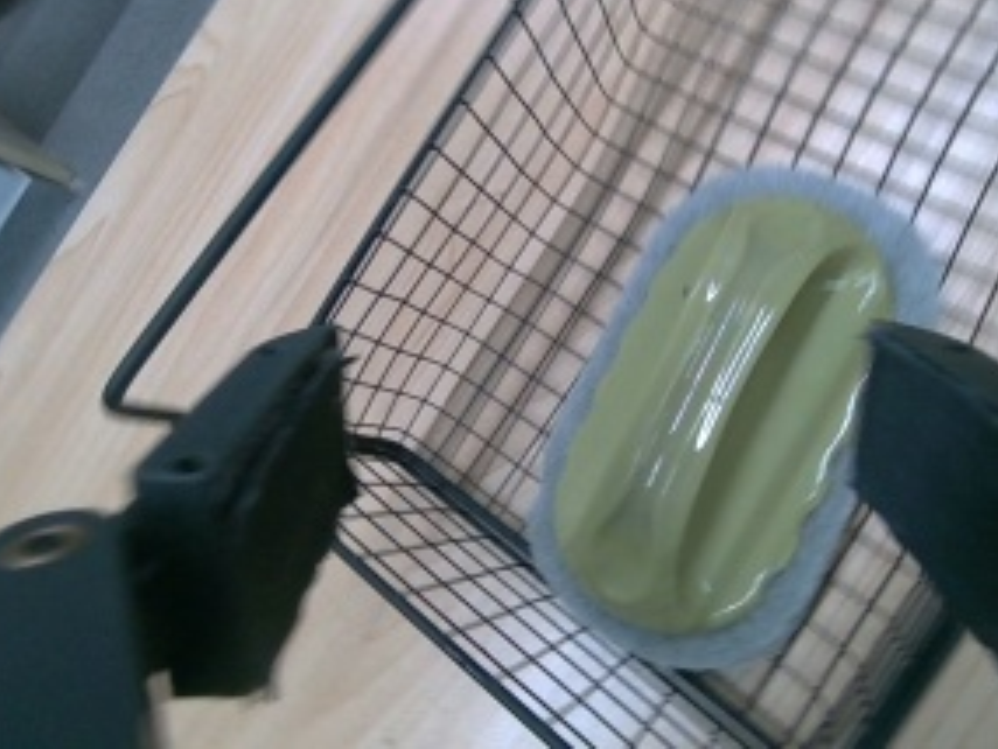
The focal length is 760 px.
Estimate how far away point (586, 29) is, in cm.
26.7
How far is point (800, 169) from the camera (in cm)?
22.9
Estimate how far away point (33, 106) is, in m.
1.429
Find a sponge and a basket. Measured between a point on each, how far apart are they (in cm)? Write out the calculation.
Sponge: at (698, 498), depth ≈ 18.2 cm
Basket: at (992, 61), depth ≈ 21.5 cm
Difference across the image ≈ 14.9 cm
Depth difference = 21.5 - 18.2 = 3.3 cm
Distance = √(difference across the image² + depth difference²) = √(14.9² + 3.3²) = 15.3 cm
